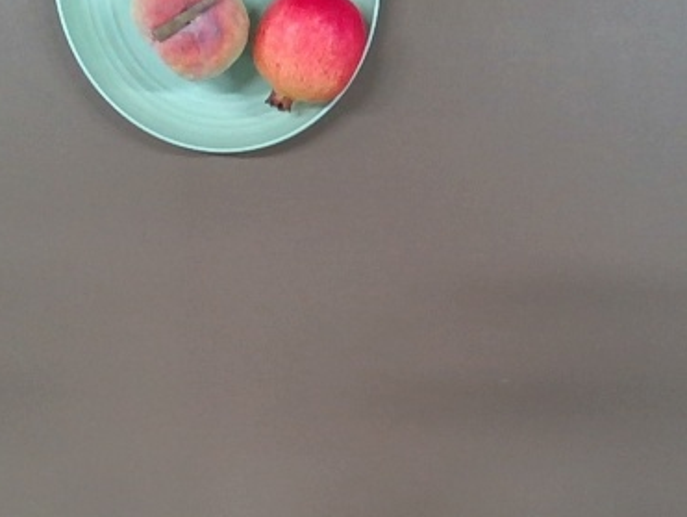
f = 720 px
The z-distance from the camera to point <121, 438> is 61.3 centimetres.
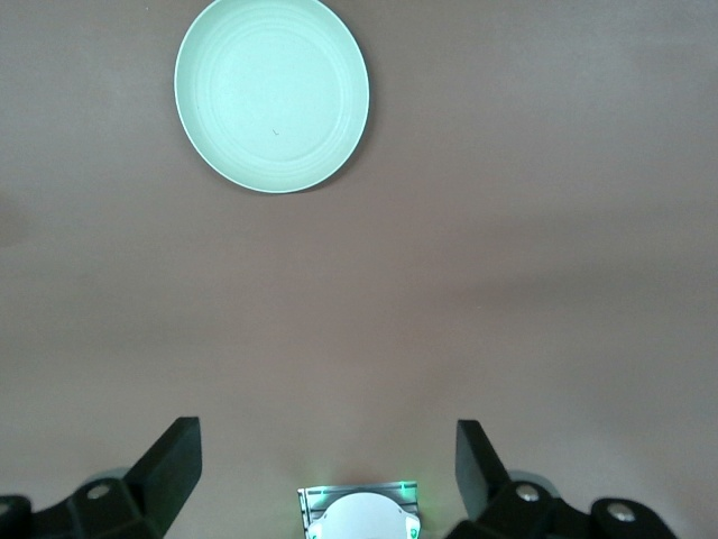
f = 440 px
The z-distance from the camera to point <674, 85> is 52.9 centimetres.
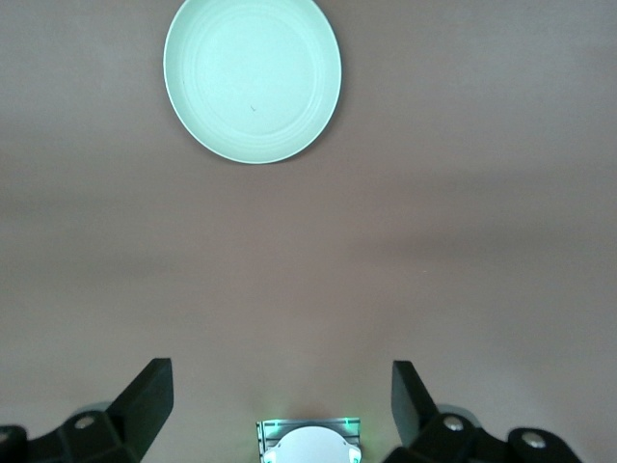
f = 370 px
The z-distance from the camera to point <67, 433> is 10.1 centimetres.
